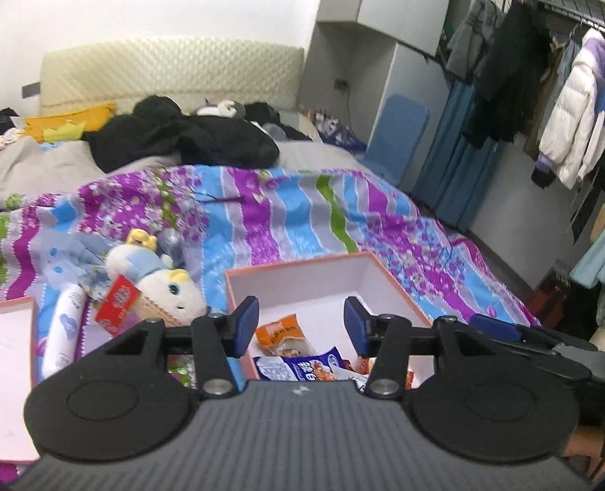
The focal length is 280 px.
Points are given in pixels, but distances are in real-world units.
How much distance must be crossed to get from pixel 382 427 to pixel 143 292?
16.82 inches

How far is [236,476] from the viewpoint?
0.034 m

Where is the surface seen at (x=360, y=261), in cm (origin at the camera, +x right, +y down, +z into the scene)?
(12.4, 5.1, 59.6)

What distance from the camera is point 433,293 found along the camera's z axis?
2.250 ft

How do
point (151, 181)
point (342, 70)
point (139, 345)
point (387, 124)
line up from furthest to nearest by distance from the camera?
point (342, 70)
point (387, 124)
point (151, 181)
point (139, 345)

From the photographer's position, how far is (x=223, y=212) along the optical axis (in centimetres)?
69.3

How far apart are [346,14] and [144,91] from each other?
1.343 metres

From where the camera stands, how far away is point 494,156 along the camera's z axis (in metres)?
1.809

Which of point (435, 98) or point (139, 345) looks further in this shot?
point (435, 98)

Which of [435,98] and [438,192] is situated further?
[438,192]

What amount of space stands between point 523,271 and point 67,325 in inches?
104.25

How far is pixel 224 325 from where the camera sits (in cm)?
10.1

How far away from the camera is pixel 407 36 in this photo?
143.5 centimetres

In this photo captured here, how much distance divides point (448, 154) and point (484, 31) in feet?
4.241

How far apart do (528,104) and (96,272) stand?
5.858ft

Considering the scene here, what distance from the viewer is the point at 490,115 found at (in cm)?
105.2

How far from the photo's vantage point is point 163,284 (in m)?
0.414

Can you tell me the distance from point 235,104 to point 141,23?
91.2cm

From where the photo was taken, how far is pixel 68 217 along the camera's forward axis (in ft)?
1.672

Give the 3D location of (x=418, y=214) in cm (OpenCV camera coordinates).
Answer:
(41.8, -8.4, 96.3)

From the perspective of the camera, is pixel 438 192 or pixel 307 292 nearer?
pixel 307 292

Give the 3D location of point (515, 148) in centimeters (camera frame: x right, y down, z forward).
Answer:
(167.9, -70.1, 168.1)

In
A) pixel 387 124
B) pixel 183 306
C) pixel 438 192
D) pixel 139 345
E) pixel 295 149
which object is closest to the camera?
pixel 139 345
